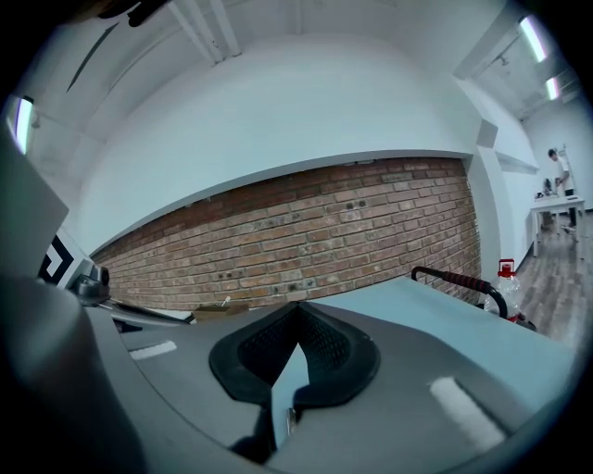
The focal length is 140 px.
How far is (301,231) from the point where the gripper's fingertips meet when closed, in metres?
0.59

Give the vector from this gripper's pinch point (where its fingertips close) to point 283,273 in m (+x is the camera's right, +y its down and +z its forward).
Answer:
(-0.065, 0.146, 0.589)

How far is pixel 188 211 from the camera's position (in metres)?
0.73

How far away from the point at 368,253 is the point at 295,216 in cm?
42.5

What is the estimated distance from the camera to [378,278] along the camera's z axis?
2.188 ft

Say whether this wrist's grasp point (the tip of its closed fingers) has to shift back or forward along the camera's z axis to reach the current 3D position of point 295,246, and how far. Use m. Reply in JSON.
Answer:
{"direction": "forward", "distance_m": 0.589}

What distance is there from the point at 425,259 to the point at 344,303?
22.96 inches

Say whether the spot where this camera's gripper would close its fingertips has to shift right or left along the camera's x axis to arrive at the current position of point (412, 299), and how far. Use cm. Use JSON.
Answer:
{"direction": "right", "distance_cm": 45.6}

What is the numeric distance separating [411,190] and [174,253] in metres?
1.53

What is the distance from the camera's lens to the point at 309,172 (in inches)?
27.42

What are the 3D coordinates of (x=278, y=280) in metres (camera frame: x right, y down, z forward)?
(-0.101, 0.239, 0.696)

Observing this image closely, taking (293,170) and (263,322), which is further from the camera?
(293,170)

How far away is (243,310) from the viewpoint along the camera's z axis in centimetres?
55.4

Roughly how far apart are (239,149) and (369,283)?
3.100 feet

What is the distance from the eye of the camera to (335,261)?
682mm

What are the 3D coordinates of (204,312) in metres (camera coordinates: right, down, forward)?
(-0.382, 0.317, 0.461)

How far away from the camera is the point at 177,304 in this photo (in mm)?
727

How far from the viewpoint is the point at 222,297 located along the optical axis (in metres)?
0.71

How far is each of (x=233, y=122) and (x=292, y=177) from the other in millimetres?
444

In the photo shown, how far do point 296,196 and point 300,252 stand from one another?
285 millimetres

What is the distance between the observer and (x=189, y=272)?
0.72 meters

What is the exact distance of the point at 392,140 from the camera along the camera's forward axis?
0.54 meters

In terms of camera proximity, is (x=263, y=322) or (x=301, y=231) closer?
(x=263, y=322)

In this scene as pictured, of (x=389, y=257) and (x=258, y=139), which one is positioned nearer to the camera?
(x=258, y=139)

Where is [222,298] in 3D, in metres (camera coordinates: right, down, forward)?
(-0.436, 0.371, 0.710)
